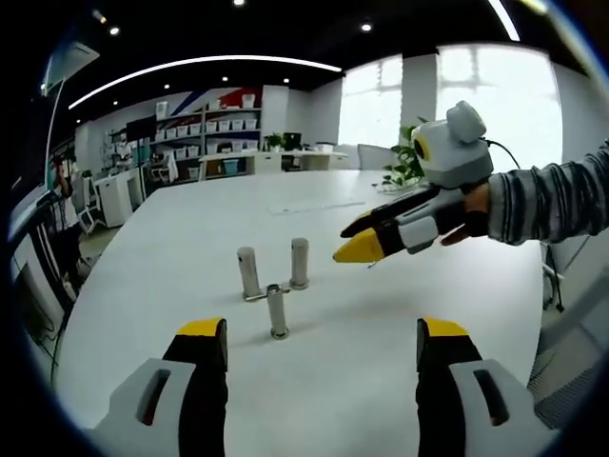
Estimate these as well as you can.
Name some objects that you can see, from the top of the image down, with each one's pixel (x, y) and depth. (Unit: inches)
1. white storage bin: [247, 100], 159.0 in
2. white storage bin: [237, 125], 165.2 in
3. white storage bin: [211, 127], 154.1 in
4. green potted plant: [275, 141], 120.7 in
5. white storage bin: [237, 146], 174.1 in
6. white storage bin: [212, 148], 164.0 in
7. white storage bin: [192, 150], 156.2 in
8. white chair: [371, 157], 54.8 in
9. blue bin: [230, 166], 168.7 in
10. green potted plant: [408, 171], 29.6 in
11. silver metal cylinder: [300, 247], 8.9 in
12. silver metal cylinder: [246, 258], 7.9 in
13. silver metal cylinder: [279, 329], 6.9 in

